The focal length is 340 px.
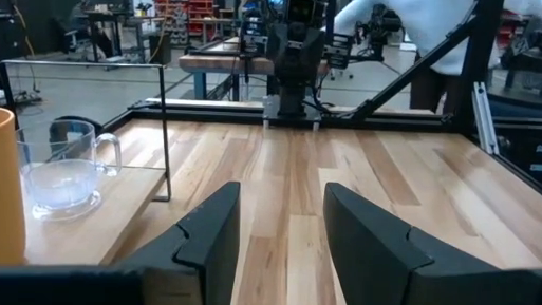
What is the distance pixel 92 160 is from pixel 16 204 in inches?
4.09

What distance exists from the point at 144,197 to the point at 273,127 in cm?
42.7

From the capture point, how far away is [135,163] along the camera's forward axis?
57.1 centimetres

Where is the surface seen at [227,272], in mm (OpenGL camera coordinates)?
(-11, -29, -84)

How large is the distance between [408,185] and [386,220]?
493 millimetres

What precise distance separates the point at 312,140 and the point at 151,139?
32.2 centimetres

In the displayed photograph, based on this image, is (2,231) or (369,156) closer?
(2,231)

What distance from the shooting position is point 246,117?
0.779 meters

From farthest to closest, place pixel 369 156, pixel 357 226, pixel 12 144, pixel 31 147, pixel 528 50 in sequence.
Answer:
pixel 528 50 → pixel 369 156 → pixel 31 147 → pixel 12 144 → pixel 357 226

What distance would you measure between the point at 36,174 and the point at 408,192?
471mm

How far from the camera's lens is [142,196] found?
1.248 feet

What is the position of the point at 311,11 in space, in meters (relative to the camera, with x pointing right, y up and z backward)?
(0.066, 0.236, -0.564)

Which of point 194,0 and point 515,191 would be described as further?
point 194,0

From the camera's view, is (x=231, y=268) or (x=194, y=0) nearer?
(x=231, y=268)

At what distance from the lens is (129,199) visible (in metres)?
0.375

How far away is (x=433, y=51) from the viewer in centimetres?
70.8

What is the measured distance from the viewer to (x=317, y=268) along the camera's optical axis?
35.6 centimetres

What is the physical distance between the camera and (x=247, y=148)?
0.649 metres

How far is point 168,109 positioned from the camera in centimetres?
83.3

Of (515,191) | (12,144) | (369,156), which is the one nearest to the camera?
(12,144)

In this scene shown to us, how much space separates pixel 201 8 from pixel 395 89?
178.04 inches

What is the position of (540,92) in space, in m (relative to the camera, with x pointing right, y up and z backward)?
(2.069, 0.465, -2.676)

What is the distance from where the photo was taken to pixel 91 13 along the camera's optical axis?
4.370 m
